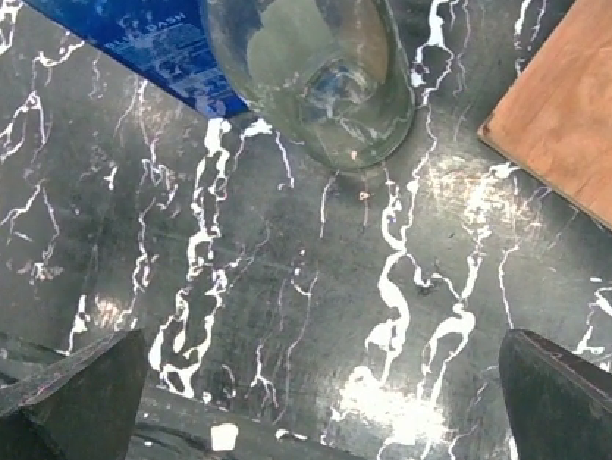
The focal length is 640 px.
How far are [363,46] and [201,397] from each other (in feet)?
0.875

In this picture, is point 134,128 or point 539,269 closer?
point 539,269

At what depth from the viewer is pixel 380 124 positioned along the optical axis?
34.8cm

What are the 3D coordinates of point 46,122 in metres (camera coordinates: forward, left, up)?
(0.480, 0.191, 0.079)

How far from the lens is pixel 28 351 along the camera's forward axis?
47.3 cm

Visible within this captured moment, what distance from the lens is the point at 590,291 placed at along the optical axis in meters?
0.375

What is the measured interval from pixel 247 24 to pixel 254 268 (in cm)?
21.6

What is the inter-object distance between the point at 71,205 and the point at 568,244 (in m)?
0.343

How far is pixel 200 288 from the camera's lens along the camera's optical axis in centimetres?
43.8

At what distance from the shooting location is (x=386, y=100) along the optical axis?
0.327m

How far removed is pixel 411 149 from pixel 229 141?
4.90 inches

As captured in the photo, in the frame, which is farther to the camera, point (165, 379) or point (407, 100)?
point (165, 379)

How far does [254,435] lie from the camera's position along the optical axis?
423 mm

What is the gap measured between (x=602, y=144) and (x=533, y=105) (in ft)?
0.152

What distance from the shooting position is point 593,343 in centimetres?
37.2

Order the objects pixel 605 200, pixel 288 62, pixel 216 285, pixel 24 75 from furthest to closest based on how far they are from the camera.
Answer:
1. pixel 24 75
2. pixel 216 285
3. pixel 605 200
4. pixel 288 62

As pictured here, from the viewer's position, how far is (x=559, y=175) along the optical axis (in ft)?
1.225

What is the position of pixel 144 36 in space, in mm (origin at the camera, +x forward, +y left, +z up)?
(312, 77, 93)

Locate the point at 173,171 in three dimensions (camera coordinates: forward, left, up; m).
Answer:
(0.451, 0.092, 0.041)

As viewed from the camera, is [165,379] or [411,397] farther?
[165,379]

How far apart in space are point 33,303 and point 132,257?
87 millimetres

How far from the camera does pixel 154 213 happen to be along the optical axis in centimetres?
45.1

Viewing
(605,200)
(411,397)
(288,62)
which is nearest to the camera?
(288,62)
